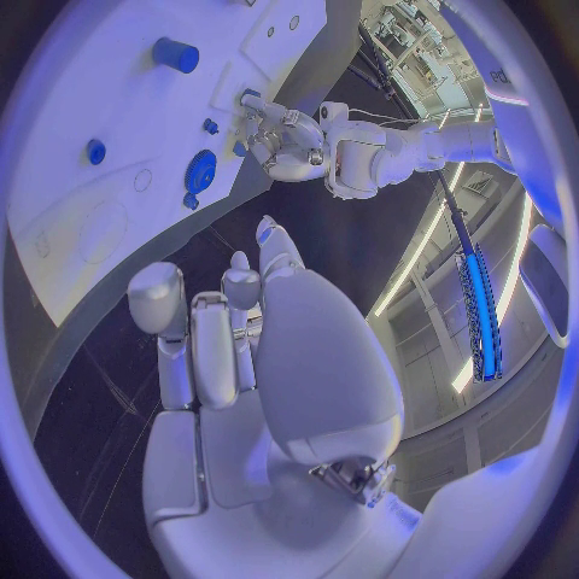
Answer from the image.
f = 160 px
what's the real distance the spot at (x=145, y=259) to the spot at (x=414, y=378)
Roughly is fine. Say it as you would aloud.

three hundred forty centimetres

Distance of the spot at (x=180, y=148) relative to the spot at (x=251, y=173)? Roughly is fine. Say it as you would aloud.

thirty-one centimetres

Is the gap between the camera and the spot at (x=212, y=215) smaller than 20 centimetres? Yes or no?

no

